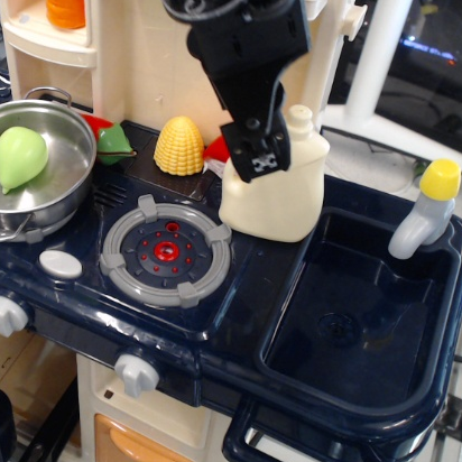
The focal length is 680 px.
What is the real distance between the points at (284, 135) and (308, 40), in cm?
4.3
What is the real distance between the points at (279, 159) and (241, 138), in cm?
4.2
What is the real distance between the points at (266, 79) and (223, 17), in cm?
4.3
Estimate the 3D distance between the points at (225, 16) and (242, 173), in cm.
8.8
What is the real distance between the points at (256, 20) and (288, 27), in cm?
1.6
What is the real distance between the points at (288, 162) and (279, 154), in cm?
1.4
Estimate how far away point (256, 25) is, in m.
0.29
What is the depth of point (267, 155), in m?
0.30
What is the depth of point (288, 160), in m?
0.33
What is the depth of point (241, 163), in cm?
32.3
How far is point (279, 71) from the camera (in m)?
0.30
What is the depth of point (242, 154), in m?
0.32
